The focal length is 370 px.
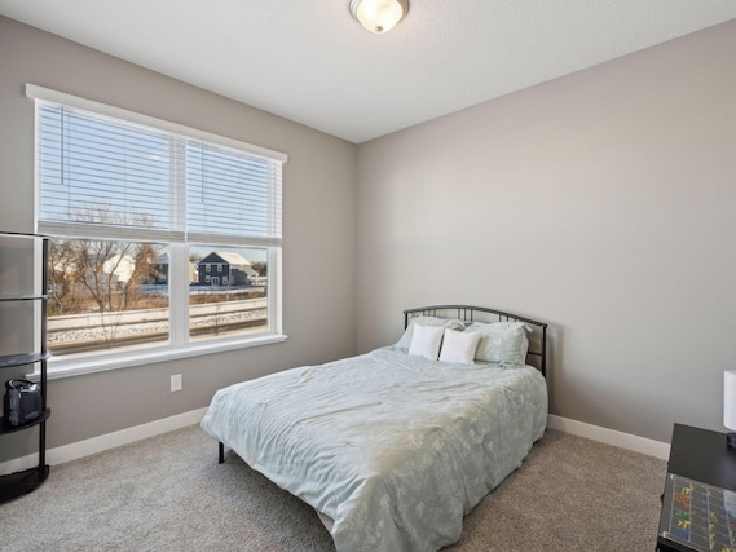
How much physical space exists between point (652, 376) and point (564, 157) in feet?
5.64

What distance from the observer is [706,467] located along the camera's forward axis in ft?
4.62

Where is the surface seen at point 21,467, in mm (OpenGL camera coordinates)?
(-2162, -1193, -2285)

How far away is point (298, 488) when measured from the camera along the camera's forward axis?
5.50ft

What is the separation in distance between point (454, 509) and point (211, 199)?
9.50ft

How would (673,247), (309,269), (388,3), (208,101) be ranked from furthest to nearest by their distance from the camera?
(309,269) → (208,101) → (673,247) → (388,3)

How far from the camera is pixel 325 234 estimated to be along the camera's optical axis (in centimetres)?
406

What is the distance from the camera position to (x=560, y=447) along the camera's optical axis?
8.64 ft

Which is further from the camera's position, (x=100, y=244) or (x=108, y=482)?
(x=100, y=244)

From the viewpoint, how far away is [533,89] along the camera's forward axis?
3.03m

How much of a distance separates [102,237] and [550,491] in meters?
3.32

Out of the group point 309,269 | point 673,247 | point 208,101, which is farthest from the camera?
point 309,269

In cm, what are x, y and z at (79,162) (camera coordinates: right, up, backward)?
(-198, 78, -251)

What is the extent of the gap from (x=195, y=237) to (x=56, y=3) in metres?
1.62

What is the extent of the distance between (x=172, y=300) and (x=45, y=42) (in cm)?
188

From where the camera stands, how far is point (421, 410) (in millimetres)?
1976

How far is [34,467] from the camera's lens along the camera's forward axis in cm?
232

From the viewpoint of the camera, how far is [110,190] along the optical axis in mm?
2631

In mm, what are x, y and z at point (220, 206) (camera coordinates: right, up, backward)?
(-1309, 620, -3253)

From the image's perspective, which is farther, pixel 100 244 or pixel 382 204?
pixel 382 204

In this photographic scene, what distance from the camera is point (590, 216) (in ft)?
9.07

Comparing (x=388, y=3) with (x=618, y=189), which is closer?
(x=388, y=3)

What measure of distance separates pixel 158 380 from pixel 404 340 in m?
2.09
